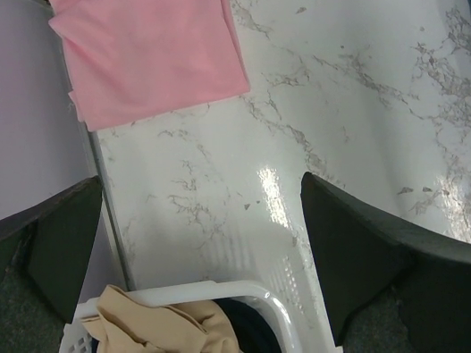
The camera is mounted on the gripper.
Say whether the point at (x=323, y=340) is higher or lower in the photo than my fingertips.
Lower
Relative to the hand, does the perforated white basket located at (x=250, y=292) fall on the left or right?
Right
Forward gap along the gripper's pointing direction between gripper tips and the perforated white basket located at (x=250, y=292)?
0.014 m
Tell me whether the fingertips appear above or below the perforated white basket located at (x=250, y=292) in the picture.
Above
